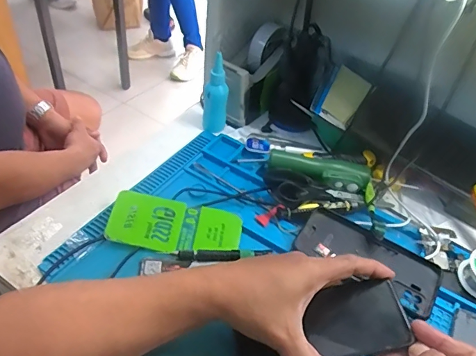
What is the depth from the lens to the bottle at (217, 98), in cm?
61.8
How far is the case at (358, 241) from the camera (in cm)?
49.0
